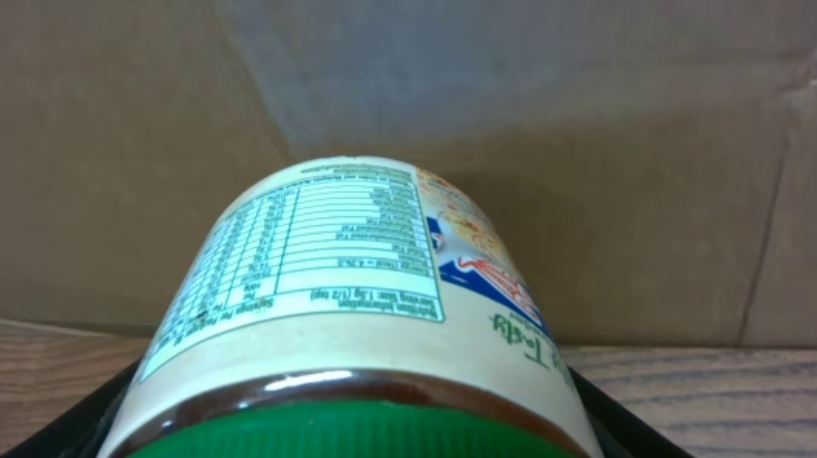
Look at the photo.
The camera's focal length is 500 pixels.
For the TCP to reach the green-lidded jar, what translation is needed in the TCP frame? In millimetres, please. To get to the green-lidded jar: 0 millimeters left, 29 millimeters up and 25 millimeters back.
